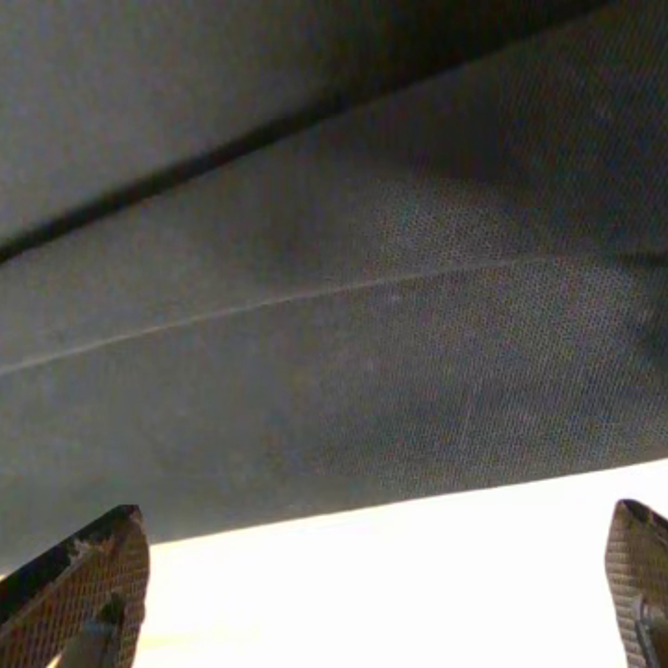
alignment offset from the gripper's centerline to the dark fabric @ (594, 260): right by 1.8 in, then up by 1.3 in
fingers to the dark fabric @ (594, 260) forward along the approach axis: 1.8 in
